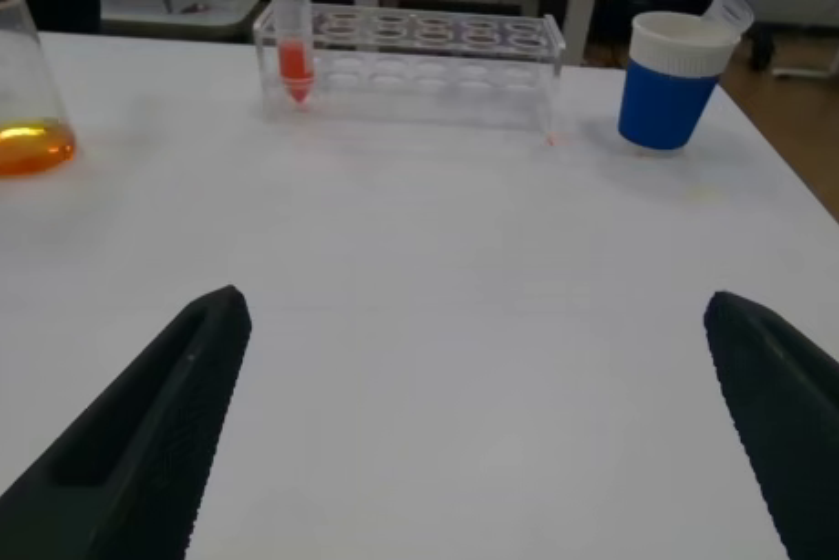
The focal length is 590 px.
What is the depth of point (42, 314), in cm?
31.9
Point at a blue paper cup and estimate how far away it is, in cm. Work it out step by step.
Position in the image: (683, 44)
Endpoints: (627, 75), (712, 88)
Span in pixels = sqrt((712 - 627)^2 + (88 - 75)^2) = 86 px
Actual span ≈ 6.4 cm
Depth = focal length * actual span / span in pixels = 590 * 6.4 / 86 = 43.9 cm
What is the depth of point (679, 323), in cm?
34.6
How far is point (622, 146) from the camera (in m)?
0.50
